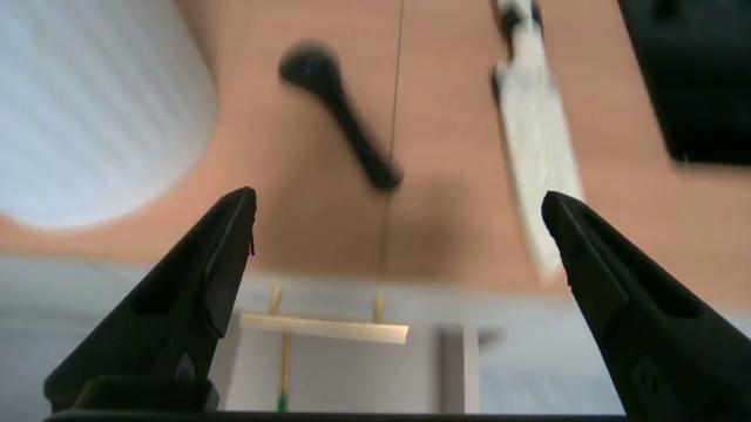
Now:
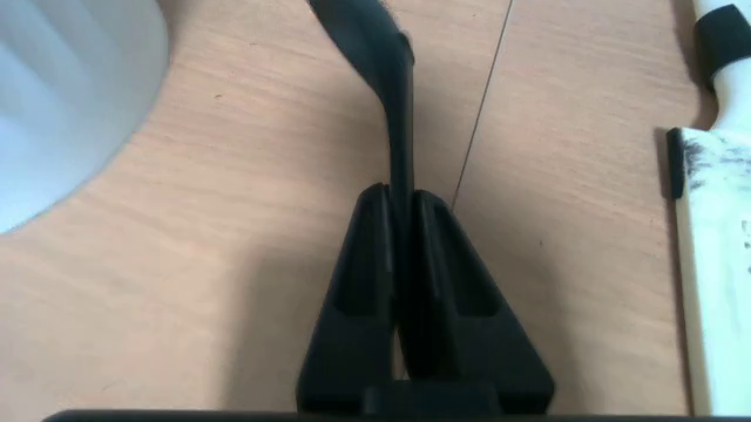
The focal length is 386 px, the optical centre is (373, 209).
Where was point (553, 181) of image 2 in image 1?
[443, 116]
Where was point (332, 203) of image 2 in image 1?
[326, 151]
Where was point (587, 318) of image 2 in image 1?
[472, 179]
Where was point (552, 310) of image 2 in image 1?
[454, 179]
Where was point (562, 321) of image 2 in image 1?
[460, 183]
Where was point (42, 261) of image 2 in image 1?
[179, 212]
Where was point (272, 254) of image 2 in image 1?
[302, 183]
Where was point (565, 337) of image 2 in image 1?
[462, 190]
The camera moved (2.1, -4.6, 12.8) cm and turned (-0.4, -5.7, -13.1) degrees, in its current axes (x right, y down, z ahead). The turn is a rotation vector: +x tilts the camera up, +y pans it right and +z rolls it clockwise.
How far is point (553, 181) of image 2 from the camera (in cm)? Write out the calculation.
Same point in image 1: (443, 116)
Lens distortion: small
With the camera's turn undone = (443, 116) rotated by (0.4, 5.7, 13.1) degrees = (504, 134)
Disparity in x = 504 − 553 = -49 px
Pixels from centre = 504 − 373 = 131 px
Depth = (focal length × move right − pixels from centre × move ahead) ÷ disparity = (386 × 2.1 − 131 × 12.8) ÷ (-49) = (810.6 − 1676.8) ÷ (-49) = -866.2 ÷ (-49) = 17.7 cm
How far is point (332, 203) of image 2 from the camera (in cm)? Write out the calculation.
Same point in image 1: (326, 151)
Lens distortion: small
With the camera's turn undone = (326, 151) rotated by (0.4, 5.7, 13.1) degrees = (379, 144)
Disparity in y = 144 − 203 = -59 px
Pixels from centre = 144 − 209 = -65 px
Depth = (focal length × move down − pixels from centre × move ahead) ÷ disparity = (386 × (-4.6) − (-65) × 12.8) ÷ (-59) = (-1775.6 − (-832)) ÷ (-59) = -943.6 ÷ (-59) = 16.0 cm
